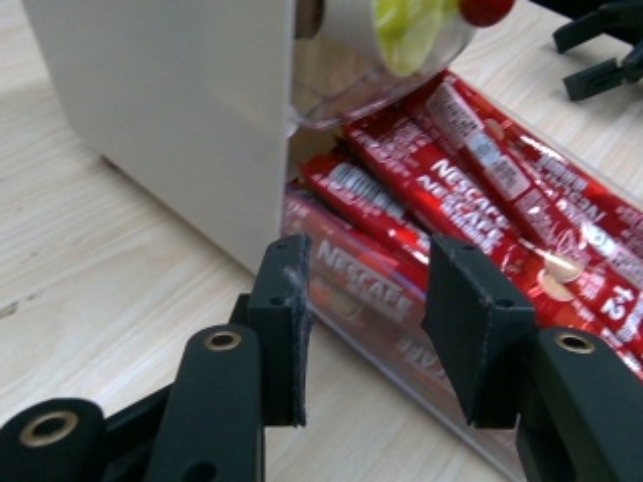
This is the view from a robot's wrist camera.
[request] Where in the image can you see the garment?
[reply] Not in frame.
[request] Check whether the camera can see a white box. (Y/N)
[reply] Y.
